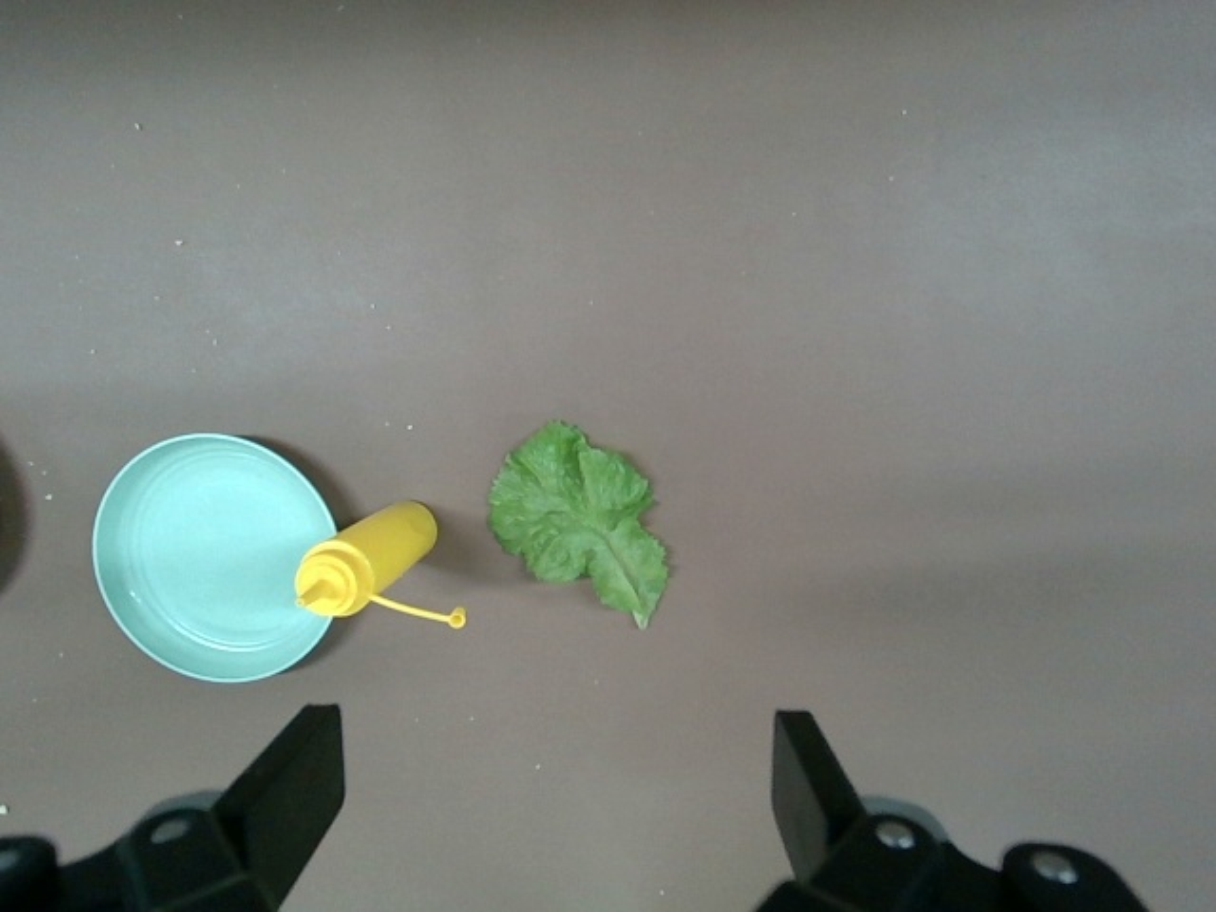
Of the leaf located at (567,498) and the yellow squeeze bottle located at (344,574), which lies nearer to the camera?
The yellow squeeze bottle.

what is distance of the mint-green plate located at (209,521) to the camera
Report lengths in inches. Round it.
23 inches.

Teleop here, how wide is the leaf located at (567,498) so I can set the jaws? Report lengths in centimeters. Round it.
14 centimeters.

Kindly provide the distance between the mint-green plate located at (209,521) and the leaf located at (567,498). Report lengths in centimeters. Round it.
29 centimeters.

